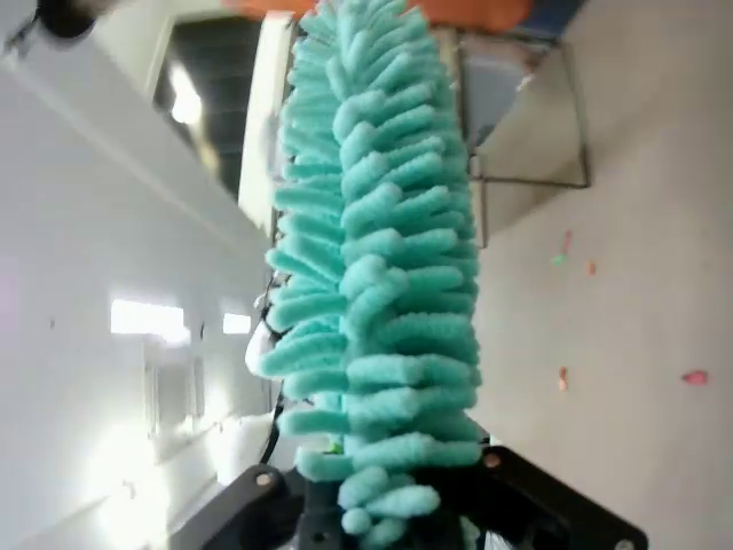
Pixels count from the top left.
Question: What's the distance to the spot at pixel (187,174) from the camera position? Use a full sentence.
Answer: From the lens, the spot at pixel (187,174) is about 3.22 m away.

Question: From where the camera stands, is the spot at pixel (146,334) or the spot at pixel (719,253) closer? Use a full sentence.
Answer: In the comparison between the spot at pixel (146,334) and the spot at pixel (719,253), the closer to the camera is the spot at pixel (719,253).

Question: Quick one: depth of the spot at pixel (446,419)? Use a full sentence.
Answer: The photo places the spot at pixel (446,419) at a depth of 0.10 m.

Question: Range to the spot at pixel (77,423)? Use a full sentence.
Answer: Measured from the camera, the spot at pixel (77,423) is 1.76 m away.

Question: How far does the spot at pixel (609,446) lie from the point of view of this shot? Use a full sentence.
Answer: In this image, the depth of the spot at pixel (609,446) is roughly 0.36 m.

